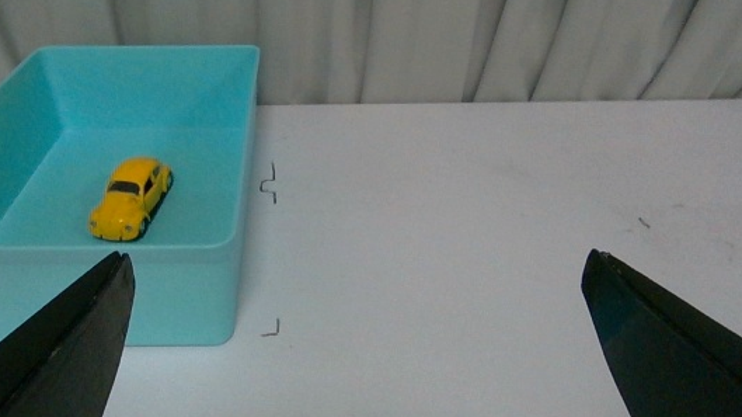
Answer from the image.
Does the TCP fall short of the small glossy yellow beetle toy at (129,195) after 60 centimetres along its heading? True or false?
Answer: False.
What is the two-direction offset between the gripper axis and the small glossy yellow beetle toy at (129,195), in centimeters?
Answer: 14.7 centimetres left, 19.9 centimetres down.
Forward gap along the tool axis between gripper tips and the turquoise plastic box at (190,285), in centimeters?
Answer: About 17.3 centimetres.
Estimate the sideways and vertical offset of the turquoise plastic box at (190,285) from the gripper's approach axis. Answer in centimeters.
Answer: 7.5 centimetres left, 17.8 centimetres down.
